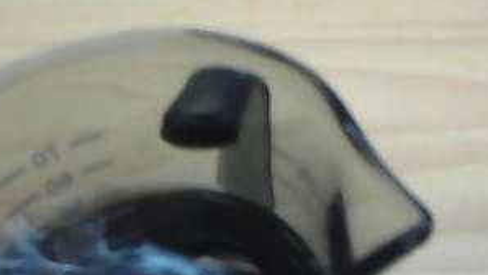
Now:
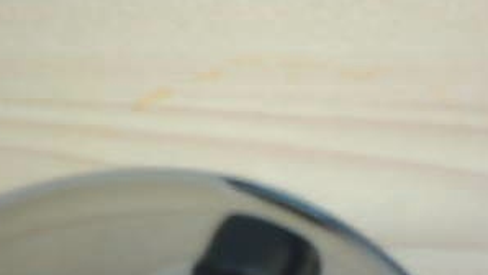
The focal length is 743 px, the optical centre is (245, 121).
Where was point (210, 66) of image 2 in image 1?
[178, 5]
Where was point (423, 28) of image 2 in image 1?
out of view
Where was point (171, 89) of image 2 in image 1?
[143, 25]
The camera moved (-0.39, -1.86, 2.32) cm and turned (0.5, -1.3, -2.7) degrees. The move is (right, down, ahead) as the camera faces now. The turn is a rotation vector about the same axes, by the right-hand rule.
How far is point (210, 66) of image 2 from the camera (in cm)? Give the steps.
Same point in image 1: (178, 5)
Lens distortion: small
Without the rotation = (178, 5) rotated by (-0.5, 1.3, 2.7) degrees = (200, 9)
Parallax in y = 9 - 66 = -57 px
Pixels from centre = 9 - 121 = -112 px
Depth = (focal length * move down - pixels from centre * move ahead) / parallax = (743 * (-1.86) - (-112) * 2.32) / (-57) = (-1381.98 - (-259.84)) / (-57) = -1122.14 / (-57) = 19.7 cm
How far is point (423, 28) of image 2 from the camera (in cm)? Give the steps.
Same point in image 1: out of view, so can't triangulate
Depth ≈ 19.6 cm
